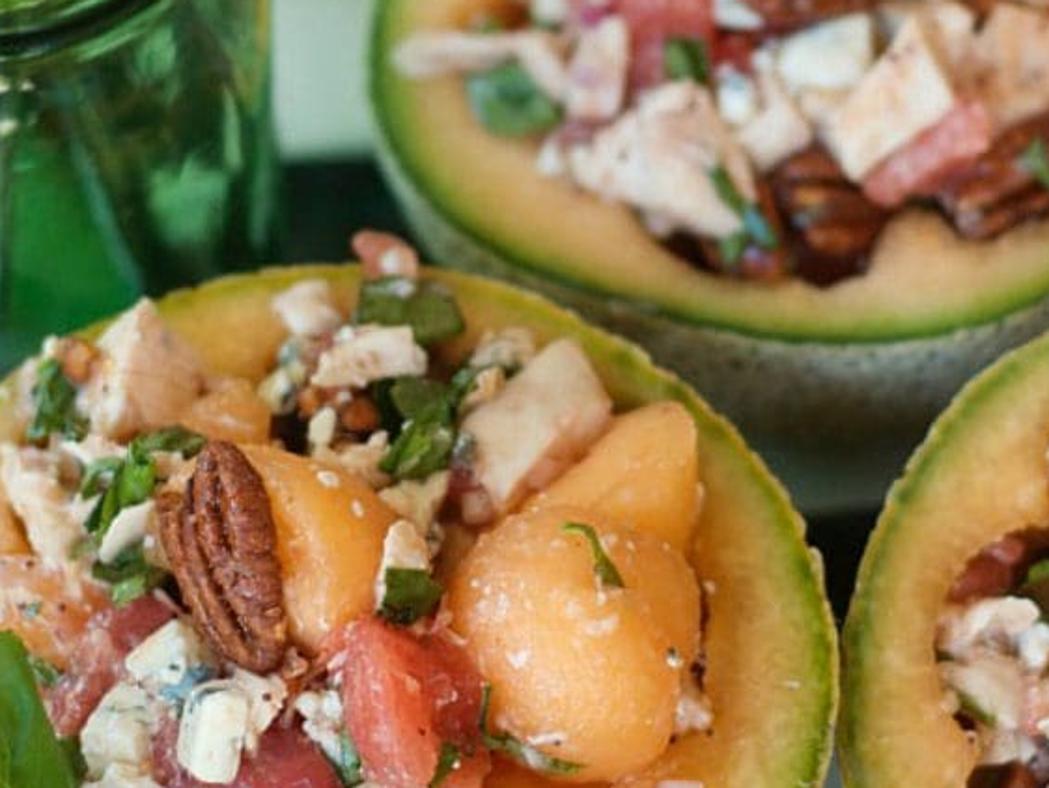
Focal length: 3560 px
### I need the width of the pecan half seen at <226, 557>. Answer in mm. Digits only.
15

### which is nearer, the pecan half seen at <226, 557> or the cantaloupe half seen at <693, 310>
pecan half

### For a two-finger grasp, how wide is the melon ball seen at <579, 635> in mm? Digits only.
33

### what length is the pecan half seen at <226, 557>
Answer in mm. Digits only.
33

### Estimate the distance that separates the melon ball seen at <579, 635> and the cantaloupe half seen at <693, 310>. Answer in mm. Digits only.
92

